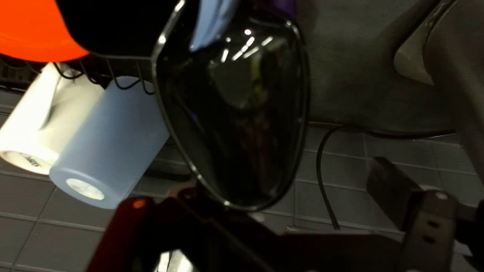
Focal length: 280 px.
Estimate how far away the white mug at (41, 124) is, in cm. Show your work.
Physical size ~ 10.4 cm
Endpoints: (14, 165), (72, 80)
Apparent size = sqrt((72 - 14)**2 + (165 - 80)**2) = 103 px
Depth = focal length * physical size / apparent size = 280 * 10.4 / 103 = 28.3 cm
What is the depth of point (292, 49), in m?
0.084
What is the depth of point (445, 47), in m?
0.234
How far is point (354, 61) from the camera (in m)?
0.318
